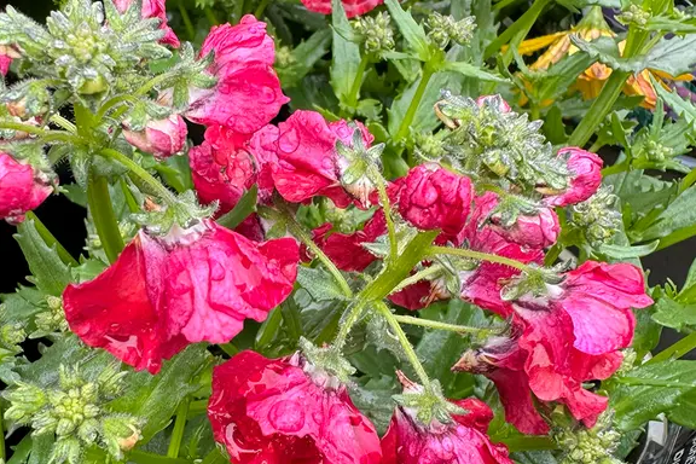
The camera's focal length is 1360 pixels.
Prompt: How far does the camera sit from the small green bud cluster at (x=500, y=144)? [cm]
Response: 18.5 cm from the camera.

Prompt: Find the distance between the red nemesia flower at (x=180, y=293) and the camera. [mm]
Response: The depth is 183 mm.

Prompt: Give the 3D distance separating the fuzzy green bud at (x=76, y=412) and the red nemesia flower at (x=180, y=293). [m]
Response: About 0.029 m apart.

